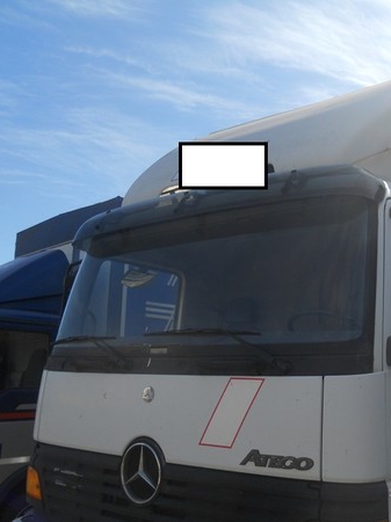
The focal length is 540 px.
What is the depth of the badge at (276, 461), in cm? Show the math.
Edge pixels: (244, 456), (314, 464)
True span ≈ 28.1 cm
Span in the image = √((314 − 244)² + (464 − 456)²) = 70 px
Depth = focal length × true span ÷ span in the image = 540 × 28.1 ÷ 70 = 216.8 cm
